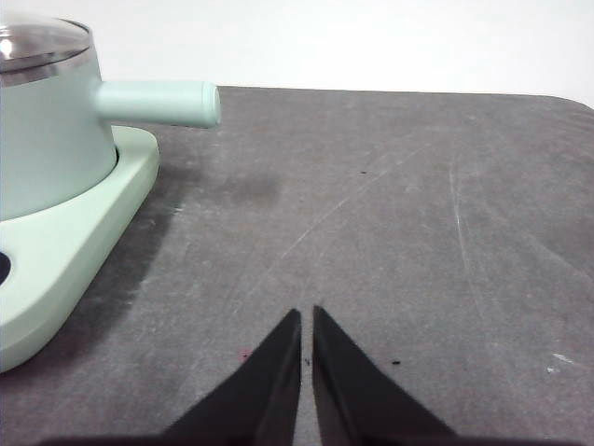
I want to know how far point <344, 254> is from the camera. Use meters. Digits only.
0.334
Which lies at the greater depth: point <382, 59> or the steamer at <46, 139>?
point <382, 59>
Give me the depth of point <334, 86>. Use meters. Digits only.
0.693
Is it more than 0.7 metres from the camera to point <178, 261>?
No
